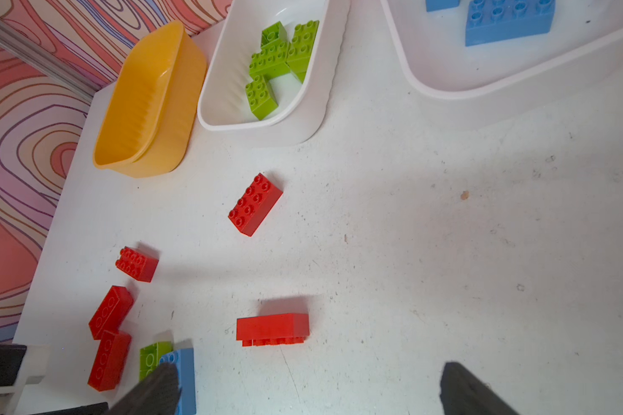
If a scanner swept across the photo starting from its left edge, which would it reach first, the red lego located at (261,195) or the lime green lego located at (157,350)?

the lime green lego

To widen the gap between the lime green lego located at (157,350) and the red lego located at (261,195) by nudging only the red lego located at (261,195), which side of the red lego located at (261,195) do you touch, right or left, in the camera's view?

left

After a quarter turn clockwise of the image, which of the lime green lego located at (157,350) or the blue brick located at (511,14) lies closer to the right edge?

the blue brick

